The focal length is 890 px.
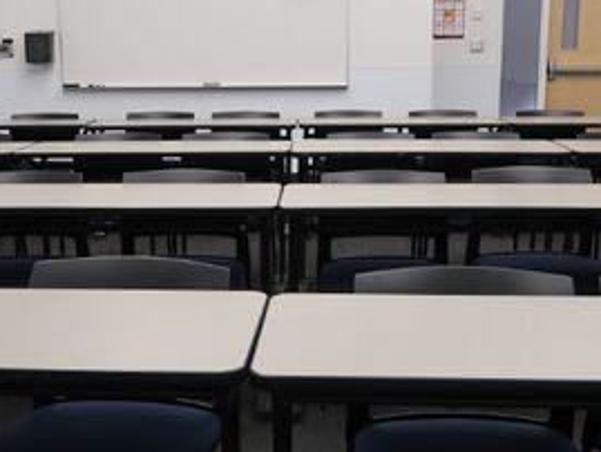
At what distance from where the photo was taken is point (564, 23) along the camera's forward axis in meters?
8.39

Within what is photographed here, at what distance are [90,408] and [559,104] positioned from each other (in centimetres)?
719

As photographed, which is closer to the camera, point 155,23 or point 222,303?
point 222,303

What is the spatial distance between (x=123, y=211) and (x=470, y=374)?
1.91 m

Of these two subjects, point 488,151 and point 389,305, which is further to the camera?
point 488,151

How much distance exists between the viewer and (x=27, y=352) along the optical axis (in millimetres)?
1661

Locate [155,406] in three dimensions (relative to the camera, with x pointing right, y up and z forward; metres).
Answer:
(-0.36, -0.44, 2.18)

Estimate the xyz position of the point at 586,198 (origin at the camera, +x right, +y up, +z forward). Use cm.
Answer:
(105, 10, 330)

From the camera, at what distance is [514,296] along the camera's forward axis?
6.64 feet

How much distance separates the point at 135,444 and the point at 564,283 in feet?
3.46

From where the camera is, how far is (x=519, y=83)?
868 cm

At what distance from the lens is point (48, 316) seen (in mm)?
1885

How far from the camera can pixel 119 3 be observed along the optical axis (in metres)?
7.75

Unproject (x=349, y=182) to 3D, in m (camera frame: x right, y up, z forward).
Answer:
(0.20, 0.18, 3.73)

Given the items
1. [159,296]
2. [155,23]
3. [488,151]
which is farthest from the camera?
[155,23]

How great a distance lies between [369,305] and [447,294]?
317 mm

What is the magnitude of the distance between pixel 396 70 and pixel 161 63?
2041mm

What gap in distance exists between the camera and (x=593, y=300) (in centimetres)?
195

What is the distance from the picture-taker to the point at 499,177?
3793 mm

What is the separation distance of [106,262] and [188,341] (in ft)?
2.13

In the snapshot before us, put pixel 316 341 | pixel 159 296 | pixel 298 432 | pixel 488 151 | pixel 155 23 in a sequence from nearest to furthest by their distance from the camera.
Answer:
pixel 316 341 → pixel 159 296 → pixel 298 432 → pixel 488 151 → pixel 155 23

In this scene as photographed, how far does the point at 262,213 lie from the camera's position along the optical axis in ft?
10.3
